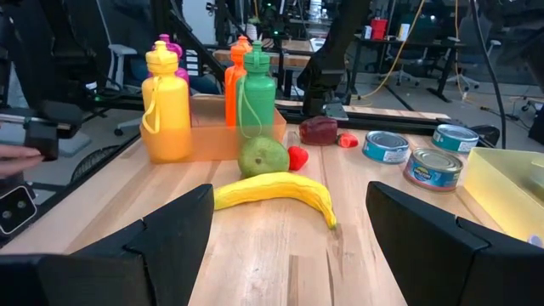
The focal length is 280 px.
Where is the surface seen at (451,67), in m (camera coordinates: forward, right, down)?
(4.249, 2.806, -1.281)

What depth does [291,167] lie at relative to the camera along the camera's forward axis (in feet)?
1.594

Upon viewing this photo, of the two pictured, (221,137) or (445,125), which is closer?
(221,137)

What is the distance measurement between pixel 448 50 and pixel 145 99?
4599 mm

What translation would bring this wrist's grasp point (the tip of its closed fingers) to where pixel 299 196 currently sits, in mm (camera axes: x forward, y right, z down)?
(291, 31, 49)

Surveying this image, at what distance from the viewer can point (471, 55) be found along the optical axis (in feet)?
13.027

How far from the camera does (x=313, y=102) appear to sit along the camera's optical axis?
65.7 centimetres

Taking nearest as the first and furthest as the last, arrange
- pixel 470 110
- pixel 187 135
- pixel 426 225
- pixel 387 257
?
1. pixel 426 225
2. pixel 387 257
3. pixel 187 135
4. pixel 470 110

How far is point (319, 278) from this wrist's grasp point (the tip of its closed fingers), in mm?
222

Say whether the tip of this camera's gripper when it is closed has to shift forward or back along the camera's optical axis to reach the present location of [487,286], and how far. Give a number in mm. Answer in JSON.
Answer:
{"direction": "back", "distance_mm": 54}

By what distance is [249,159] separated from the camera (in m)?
0.419

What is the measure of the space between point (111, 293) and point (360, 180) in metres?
0.459

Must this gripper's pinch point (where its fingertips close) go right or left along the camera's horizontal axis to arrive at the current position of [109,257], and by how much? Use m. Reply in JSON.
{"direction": "left", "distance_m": 0.042}

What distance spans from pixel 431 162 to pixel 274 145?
26.0 centimetres

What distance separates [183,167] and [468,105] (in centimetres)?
426.7

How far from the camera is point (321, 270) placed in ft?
0.991

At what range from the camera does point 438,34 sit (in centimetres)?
373.8

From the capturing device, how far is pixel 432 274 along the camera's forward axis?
7.1 cm

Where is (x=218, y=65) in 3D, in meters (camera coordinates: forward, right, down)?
(0.638, -0.120, -0.194)

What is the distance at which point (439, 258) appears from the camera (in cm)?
6.8

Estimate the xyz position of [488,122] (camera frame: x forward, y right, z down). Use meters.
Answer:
(3.119, 2.480, -0.311)

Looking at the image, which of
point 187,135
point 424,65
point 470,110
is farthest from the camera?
point 424,65

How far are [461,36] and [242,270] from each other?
15.161 ft

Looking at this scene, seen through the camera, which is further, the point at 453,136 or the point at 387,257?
the point at 453,136

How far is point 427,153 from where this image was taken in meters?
0.476

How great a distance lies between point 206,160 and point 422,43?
4081mm

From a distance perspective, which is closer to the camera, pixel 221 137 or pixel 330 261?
pixel 330 261
